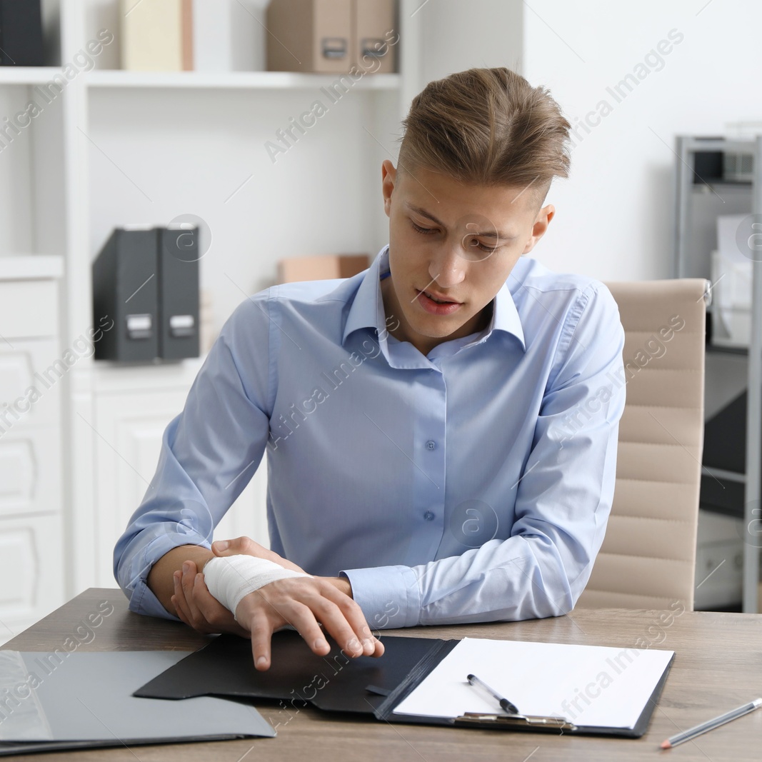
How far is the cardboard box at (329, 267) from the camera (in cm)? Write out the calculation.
Endpoints: (277, 271), (370, 263)
Physical size ≈ 27.2 cm
Apparent size = √((370 - 277)² + (271 - 263)²) = 93 px
Focal length ≈ 1100 px
Depth = focal length × physical size / apparent size = 1100 × 27.2 / 93 = 321.7 cm
